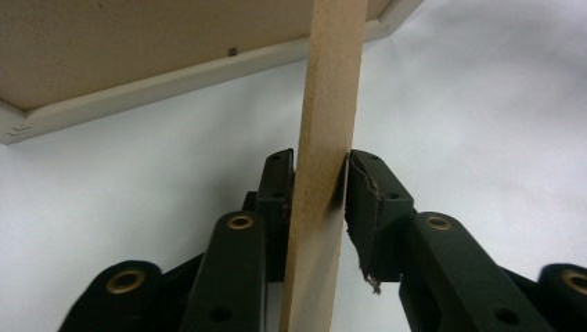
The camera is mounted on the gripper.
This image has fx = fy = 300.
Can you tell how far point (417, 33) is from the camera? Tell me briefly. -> Point (417, 33) sits 22.8 centimetres from the camera.
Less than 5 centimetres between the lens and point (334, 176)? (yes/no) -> no
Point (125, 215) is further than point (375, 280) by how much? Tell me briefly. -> The extra depth of point (125, 215) over point (375, 280) is 6.6 centimetres.
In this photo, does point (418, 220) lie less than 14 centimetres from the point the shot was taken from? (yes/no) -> yes
